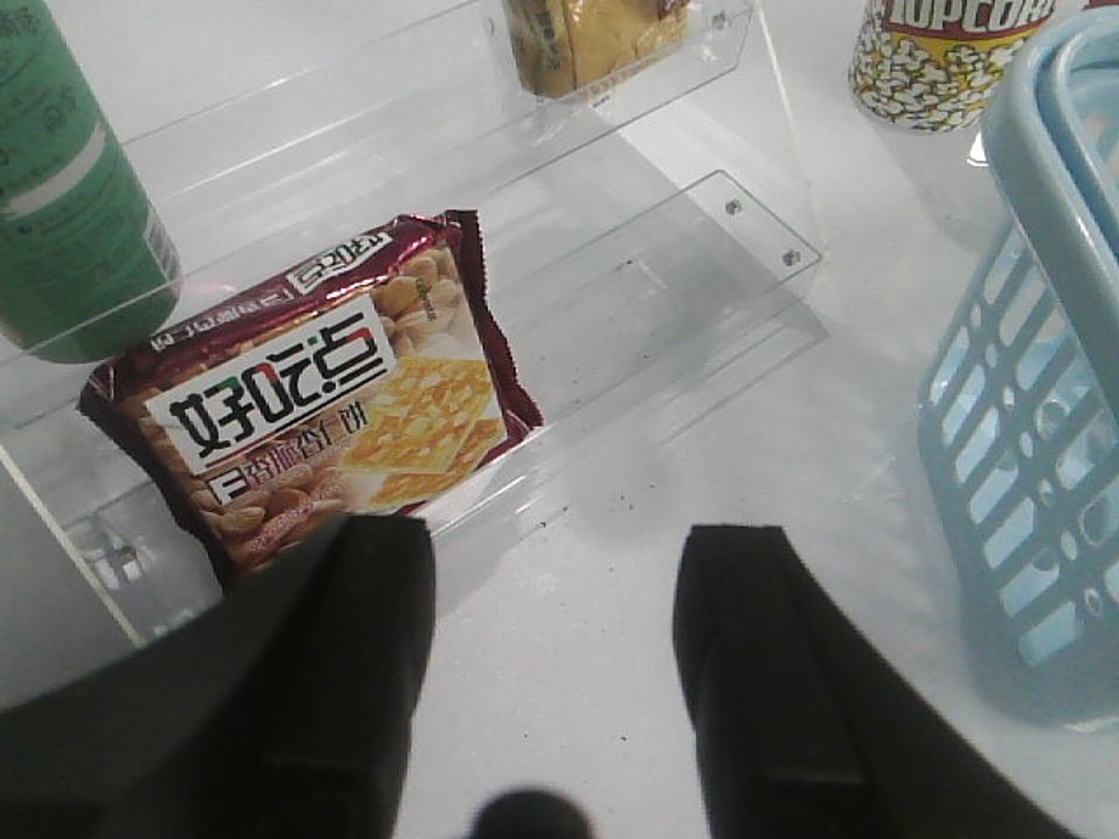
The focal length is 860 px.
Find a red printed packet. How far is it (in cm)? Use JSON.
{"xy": [352, 385], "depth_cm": 31.2}
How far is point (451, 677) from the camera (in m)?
0.351
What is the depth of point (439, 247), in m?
0.311
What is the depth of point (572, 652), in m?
0.356
